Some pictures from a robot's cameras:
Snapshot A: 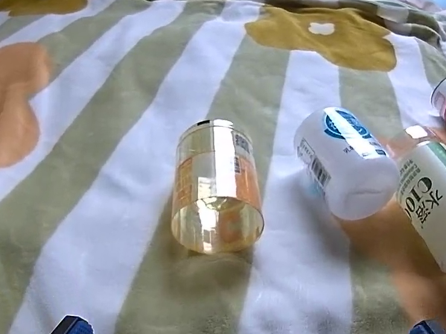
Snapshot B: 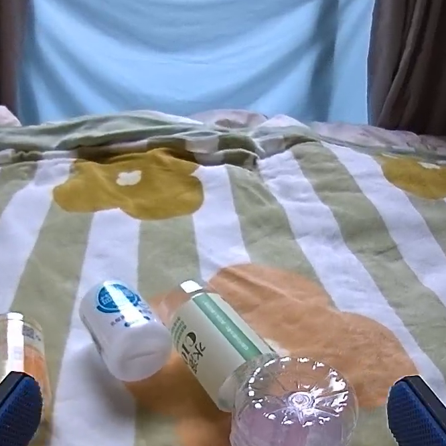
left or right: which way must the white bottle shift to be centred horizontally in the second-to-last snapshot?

left

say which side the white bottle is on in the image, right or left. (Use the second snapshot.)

left

